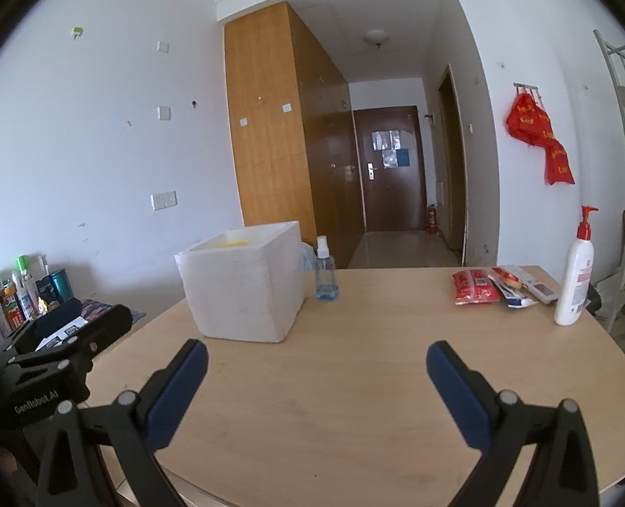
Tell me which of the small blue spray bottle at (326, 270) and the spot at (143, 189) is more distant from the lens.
spot at (143, 189)

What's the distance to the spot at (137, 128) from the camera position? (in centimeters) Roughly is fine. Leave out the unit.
101

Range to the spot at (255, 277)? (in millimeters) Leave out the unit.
357

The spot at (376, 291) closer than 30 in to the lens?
Yes

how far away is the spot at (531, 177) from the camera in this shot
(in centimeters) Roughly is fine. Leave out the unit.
115

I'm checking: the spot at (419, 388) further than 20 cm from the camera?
Yes

